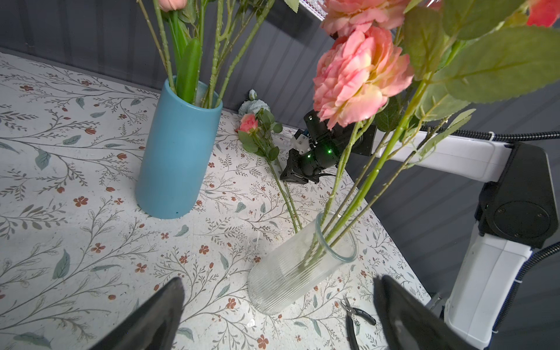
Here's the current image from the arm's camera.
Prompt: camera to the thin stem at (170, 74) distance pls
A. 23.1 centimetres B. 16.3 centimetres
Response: A. 23.1 centimetres

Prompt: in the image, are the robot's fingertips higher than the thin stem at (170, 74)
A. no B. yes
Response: A. no

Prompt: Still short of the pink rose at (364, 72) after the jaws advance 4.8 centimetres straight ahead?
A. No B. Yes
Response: B. Yes

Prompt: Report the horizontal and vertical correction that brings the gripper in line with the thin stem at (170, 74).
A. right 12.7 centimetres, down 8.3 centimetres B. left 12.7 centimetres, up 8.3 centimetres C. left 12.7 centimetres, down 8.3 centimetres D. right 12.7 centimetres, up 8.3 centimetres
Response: B. left 12.7 centimetres, up 8.3 centimetres

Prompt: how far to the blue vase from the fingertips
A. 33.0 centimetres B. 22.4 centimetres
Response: B. 22.4 centimetres

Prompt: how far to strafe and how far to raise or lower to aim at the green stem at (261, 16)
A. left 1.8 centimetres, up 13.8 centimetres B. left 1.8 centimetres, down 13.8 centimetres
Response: A. left 1.8 centimetres, up 13.8 centimetres

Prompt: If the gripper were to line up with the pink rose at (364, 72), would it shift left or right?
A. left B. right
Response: B. right

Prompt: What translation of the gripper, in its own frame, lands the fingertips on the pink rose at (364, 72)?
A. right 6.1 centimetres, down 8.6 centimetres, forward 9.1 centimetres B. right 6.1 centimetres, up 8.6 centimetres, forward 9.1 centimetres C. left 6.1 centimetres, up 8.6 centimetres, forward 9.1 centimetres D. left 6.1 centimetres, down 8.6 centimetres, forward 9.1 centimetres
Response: B. right 6.1 centimetres, up 8.6 centimetres, forward 9.1 centimetres

